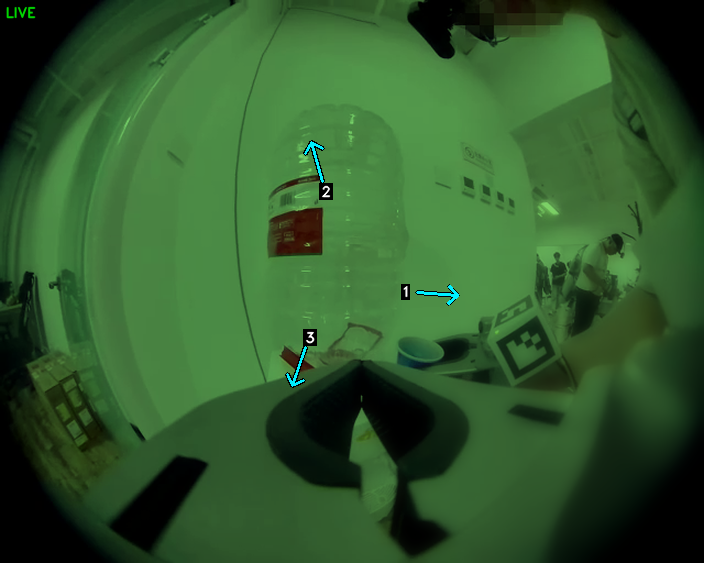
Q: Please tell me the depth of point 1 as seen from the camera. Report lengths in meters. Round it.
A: 0.65m from the camera.
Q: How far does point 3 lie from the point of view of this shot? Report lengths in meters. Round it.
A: Around 0.06m.
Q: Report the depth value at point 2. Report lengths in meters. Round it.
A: Approximately 0.18m.
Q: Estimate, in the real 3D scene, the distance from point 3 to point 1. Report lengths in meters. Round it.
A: Around 0.76m, point to point.
